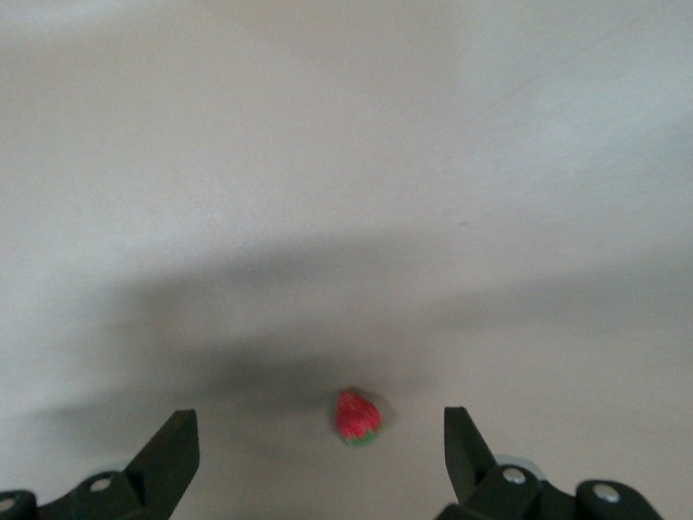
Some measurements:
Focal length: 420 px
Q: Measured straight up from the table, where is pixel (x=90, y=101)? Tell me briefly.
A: It's 0.0 cm up.
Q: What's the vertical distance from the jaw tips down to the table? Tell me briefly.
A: I'd estimate 13.9 cm.
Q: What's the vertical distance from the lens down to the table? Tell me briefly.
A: It's 28.8 cm up.
